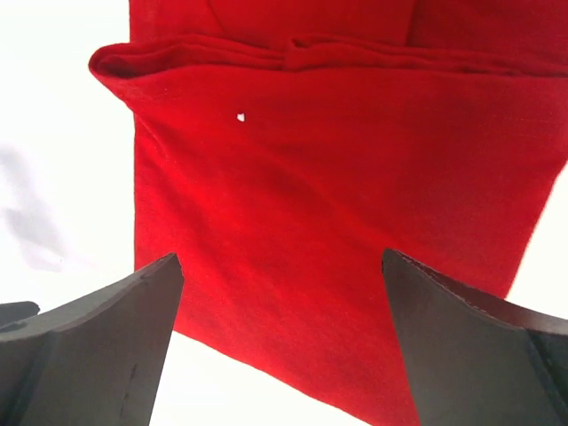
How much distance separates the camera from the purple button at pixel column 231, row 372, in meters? This image doesn't seem to have a purple button in it.
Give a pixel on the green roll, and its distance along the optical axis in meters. There isn't a green roll in this view.
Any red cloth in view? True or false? true
